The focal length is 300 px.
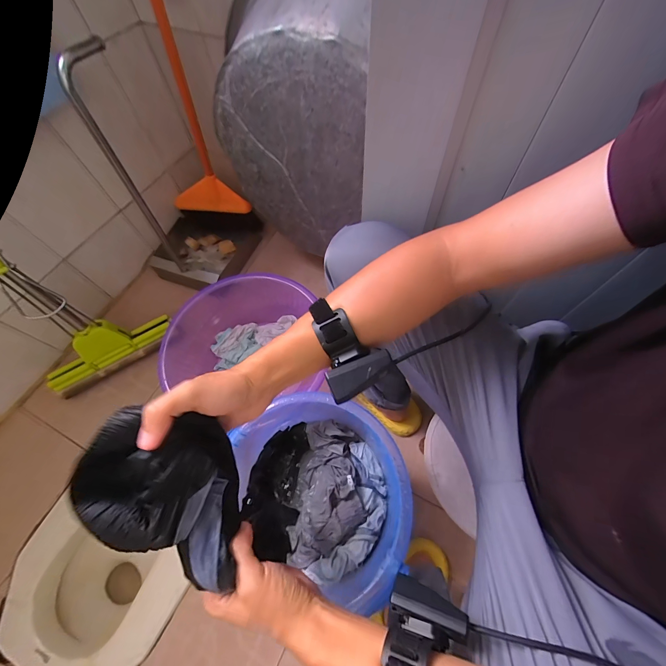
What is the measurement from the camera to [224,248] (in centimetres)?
102.1

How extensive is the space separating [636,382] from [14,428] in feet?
3.998

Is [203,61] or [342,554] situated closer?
[342,554]

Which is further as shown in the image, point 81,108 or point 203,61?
point 203,61

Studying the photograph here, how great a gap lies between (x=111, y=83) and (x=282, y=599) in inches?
42.64

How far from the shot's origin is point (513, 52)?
0.271 metres

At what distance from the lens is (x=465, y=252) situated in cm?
27.6

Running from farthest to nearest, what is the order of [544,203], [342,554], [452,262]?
[342,554]
[452,262]
[544,203]

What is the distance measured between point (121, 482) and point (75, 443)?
0.714m

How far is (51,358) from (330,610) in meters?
0.987

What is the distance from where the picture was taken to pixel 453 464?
55.0cm

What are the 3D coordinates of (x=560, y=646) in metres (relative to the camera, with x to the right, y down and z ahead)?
(0.195, 0.268, 0.259)

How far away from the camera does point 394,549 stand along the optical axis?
1.365 feet

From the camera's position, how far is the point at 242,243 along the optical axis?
43.71 inches

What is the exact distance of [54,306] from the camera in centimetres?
67.3

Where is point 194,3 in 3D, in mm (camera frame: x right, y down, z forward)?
(-301, -716, 657)

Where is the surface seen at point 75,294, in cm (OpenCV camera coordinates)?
(-72.5, -10.7, 85.3)

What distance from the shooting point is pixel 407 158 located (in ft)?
1.356

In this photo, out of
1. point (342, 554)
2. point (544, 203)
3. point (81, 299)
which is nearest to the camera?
point (544, 203)

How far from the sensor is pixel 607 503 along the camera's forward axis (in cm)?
26.6

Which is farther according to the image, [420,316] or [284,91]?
[284,91]

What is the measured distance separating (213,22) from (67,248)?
0.639 m

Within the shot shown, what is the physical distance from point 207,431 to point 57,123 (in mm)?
832
